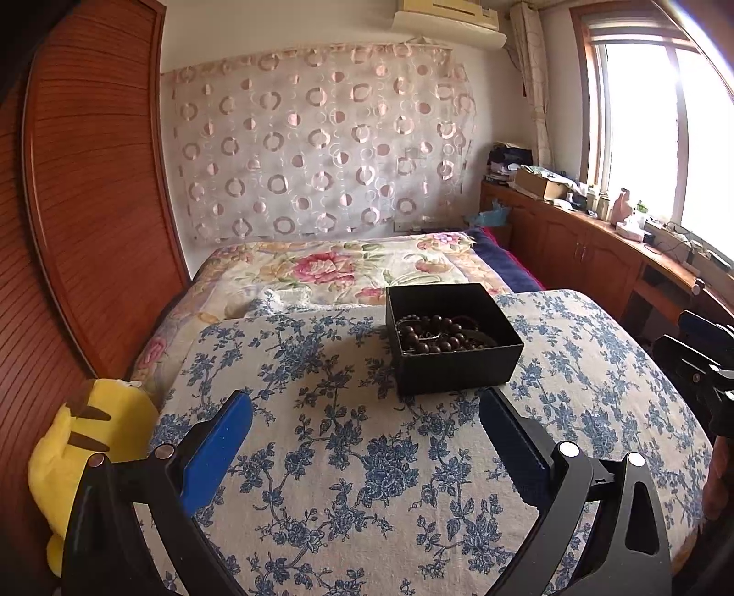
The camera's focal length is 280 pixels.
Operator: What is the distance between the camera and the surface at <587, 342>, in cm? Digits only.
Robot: 32.2
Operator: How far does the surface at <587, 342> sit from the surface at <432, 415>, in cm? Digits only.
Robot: 27.6
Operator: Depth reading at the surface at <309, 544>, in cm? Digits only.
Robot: 15.3
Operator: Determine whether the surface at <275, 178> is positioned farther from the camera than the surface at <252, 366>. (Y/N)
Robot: Y
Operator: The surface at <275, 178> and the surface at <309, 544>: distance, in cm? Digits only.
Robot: 208.1
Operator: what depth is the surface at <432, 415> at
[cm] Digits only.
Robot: 25.6
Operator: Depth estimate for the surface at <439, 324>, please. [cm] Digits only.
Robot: 32.9
